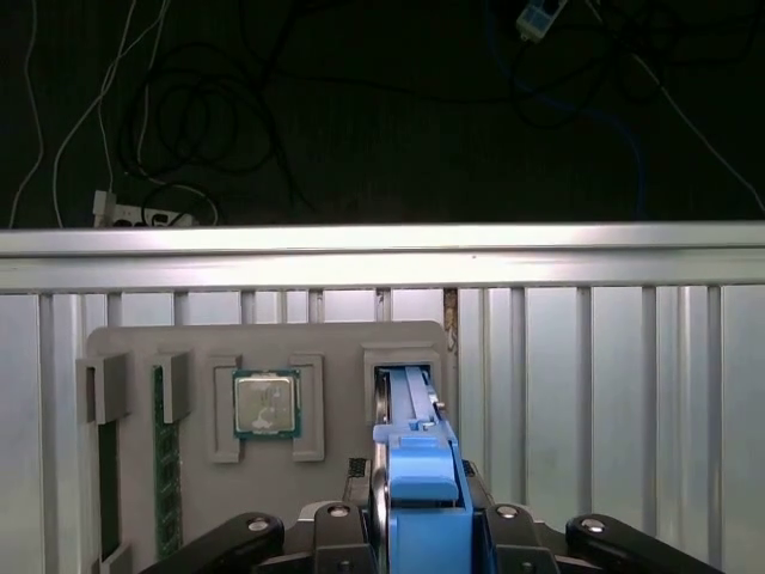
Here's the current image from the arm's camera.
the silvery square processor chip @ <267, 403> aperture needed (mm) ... 35
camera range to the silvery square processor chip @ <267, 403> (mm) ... 259
